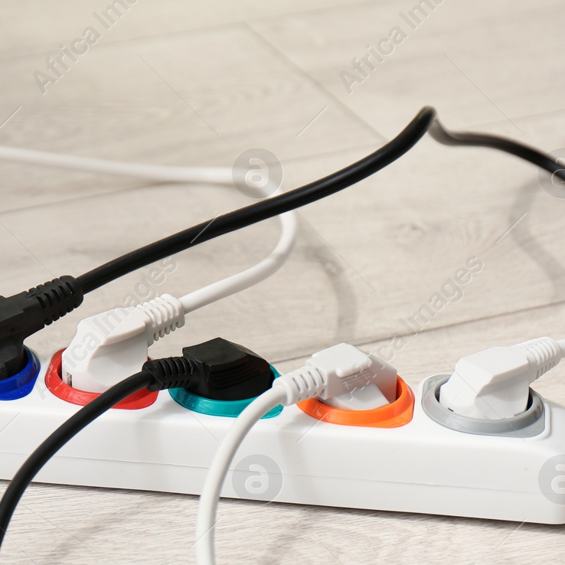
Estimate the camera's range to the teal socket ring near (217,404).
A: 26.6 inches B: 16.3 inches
A
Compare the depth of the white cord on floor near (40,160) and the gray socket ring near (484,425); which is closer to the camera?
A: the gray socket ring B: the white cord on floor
A
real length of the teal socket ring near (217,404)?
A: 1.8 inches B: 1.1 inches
A
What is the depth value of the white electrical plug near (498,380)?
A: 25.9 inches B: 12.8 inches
A
